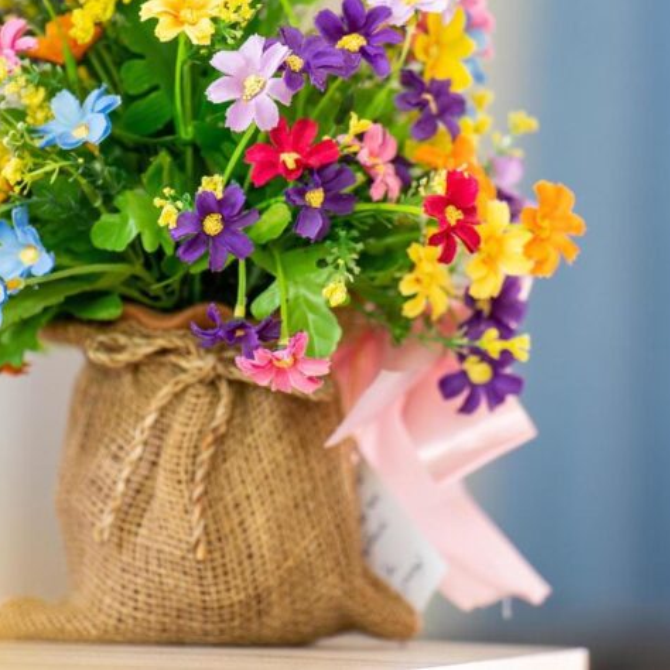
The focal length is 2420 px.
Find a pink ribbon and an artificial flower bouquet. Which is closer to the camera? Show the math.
Pink ribbon: pixel (434, 460), depth ≈ 85.9 cm
Artificial flower bouquet: pixel (194, 185), depth ≈ 77.8 cm
Compare the depths: 77.8 < 85.9
Answer: artificial flower bouquet
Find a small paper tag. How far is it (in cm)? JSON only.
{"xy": [397, 543], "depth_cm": 84.8}
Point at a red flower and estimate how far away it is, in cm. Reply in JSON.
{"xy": [290, 151], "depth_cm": 73.3}
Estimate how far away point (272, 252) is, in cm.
76.1
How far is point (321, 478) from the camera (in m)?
0.80
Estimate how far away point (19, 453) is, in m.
1.03
